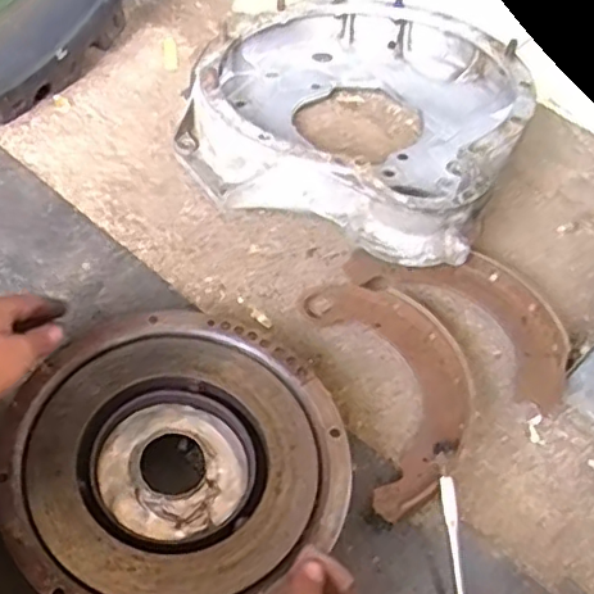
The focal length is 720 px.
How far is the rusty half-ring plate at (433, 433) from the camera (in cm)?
63.9
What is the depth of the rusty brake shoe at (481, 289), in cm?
68.2
